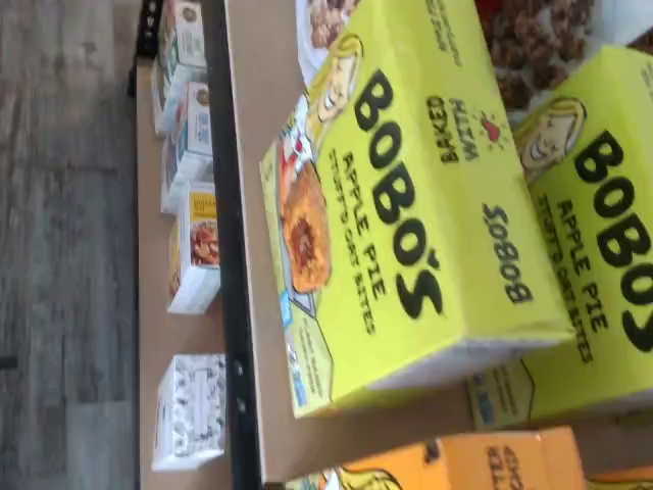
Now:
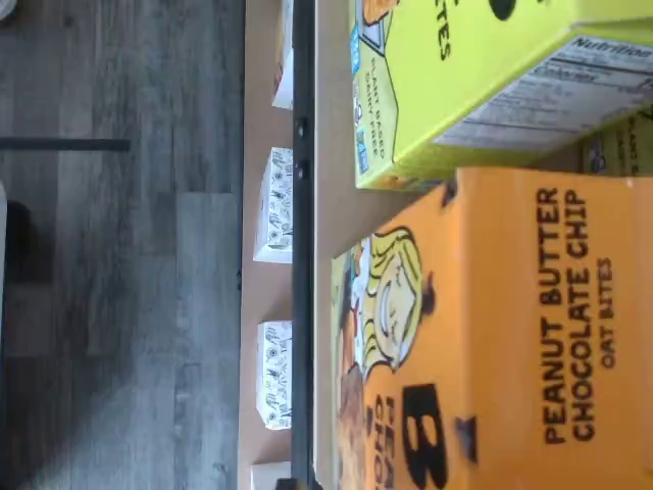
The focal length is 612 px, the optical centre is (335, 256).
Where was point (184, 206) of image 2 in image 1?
[74, 419]
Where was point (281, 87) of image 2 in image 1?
[178, 296]
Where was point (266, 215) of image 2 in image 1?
[170, 423]
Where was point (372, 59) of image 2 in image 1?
[304, 319]
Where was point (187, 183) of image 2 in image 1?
[78, 394]
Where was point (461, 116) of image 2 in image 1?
[389, 374]
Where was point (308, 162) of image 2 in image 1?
[250, 397]
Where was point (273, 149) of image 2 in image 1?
[176, 357]
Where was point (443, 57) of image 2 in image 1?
[369, 332]
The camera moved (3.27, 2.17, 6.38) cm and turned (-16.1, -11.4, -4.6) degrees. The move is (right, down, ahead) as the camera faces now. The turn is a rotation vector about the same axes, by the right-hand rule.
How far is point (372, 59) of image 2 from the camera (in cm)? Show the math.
Match in image 1: (304, 319)
Lens distortion: small
Without the rotation = (304, 319) rotated by (16.1, 11.4, 4.6) degrees = (429, 147)
Parallax in y = 147 − 59 = 88 px
Pixels from centre = 147 − 256 = -109 px
Depth = (focal length × move down − pixels from centre × move ahead) / parallax = (612 × 2.17 − (-109) × 6.38) / 88 = (1328.04 − (-695.42)) / 88 = 2023.46 / 88 = 23.0 cm
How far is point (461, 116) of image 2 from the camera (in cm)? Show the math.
Match in image 1: (389, 374)
Lens distortion: small
Without the rotation = (389, 374) rotated by (16.1, 11.4, 4.6) degrees = (511, 210)
Parallax in y = 210 − 116 = 94 px
Pixels from centre = 210 − 256 = -46 px
Depth = (focal length × move down − pixels from centre × move ahead) / parallax = (612 × 2.17 − (-46) × 6.38) / 94 = (1328.04 − (-293.48)) / 94 = 1621.52 / 94 = 17.3 cm
